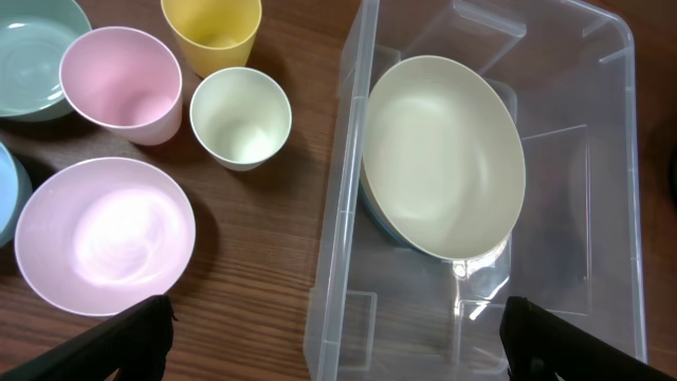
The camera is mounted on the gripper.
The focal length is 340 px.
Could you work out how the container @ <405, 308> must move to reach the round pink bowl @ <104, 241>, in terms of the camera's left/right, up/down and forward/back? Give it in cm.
left: 27.3 cm; up: 8.2 cm; back: 7.4 cm
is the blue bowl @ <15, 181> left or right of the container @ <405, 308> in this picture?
left
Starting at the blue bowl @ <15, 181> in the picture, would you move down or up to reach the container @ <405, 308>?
down
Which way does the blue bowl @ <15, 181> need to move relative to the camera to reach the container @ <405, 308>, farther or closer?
farther
